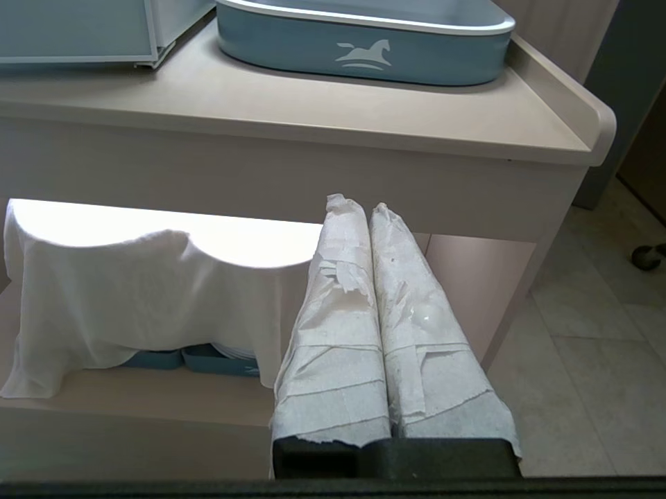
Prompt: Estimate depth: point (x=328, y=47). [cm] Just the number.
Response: 45.3

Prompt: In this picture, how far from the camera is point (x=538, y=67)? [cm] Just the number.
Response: 47.9

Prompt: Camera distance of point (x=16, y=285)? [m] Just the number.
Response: 0.848

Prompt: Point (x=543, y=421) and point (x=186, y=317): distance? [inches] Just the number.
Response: 39.8

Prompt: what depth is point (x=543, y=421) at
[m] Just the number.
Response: 1.189

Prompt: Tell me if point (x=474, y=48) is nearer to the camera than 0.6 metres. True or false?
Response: True.

